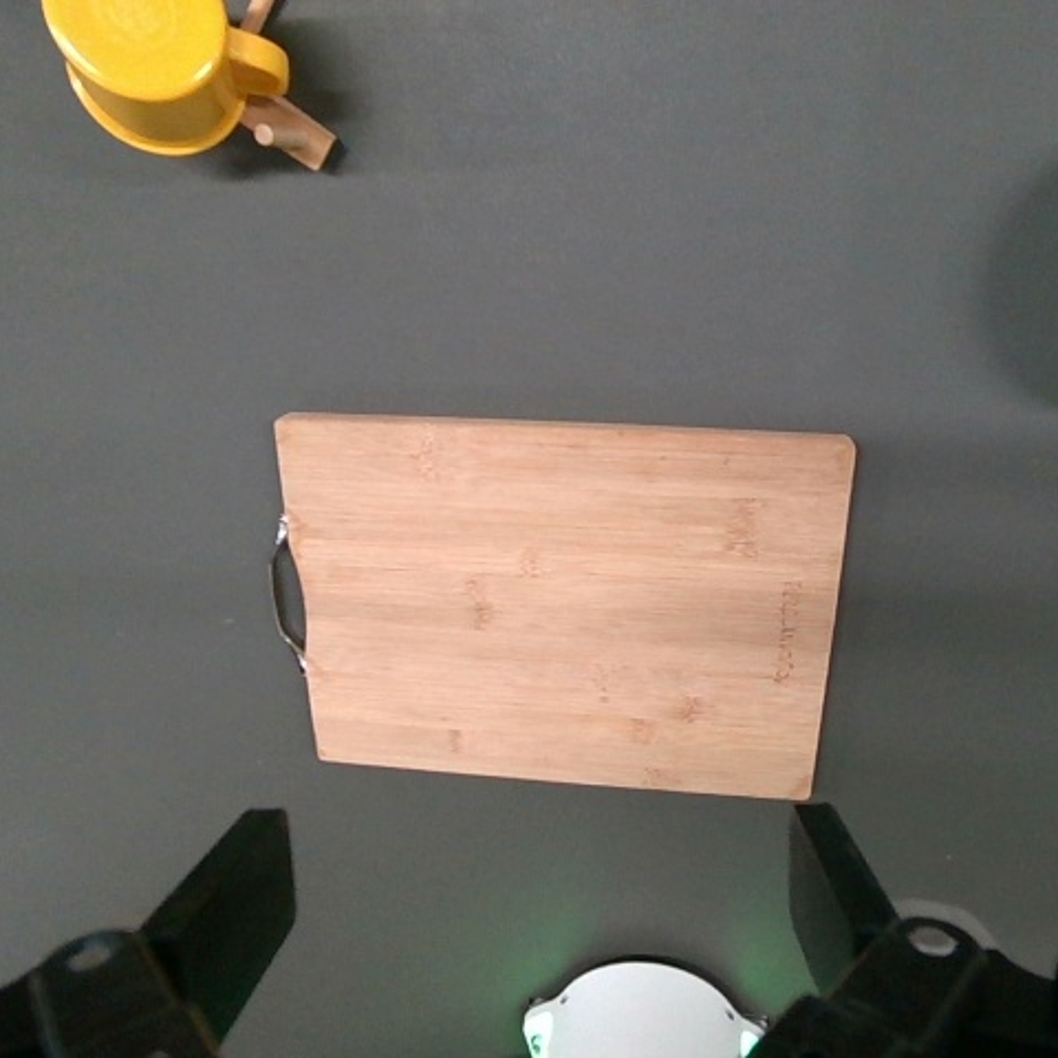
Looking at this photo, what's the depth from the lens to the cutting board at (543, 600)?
approx. 51.6 cm

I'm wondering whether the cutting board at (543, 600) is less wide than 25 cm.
no

